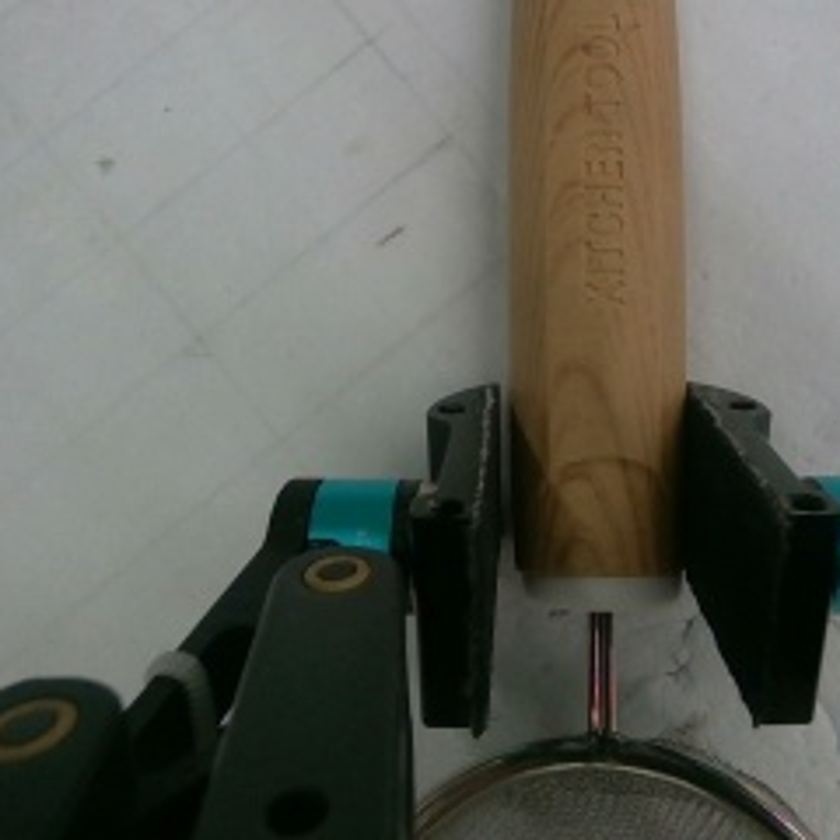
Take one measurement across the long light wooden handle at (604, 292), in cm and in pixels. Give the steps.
True span ≈ 2.0 cm
Edges: (512, 292), (680, 292)
Span in pixels = 680 - 512 = 168 px
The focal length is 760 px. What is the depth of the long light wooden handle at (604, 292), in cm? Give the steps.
Depth = focal length * true span / span in pixels = 760 * 2.0 / 168 = 9.0 cm
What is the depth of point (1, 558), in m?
0.11
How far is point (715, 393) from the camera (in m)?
0.09
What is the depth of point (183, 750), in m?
0.06
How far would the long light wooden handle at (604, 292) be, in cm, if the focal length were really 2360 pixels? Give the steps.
Depth = focal length * true span / span in pixels = 2360 * 2.0 / 168 = 28.1 cm
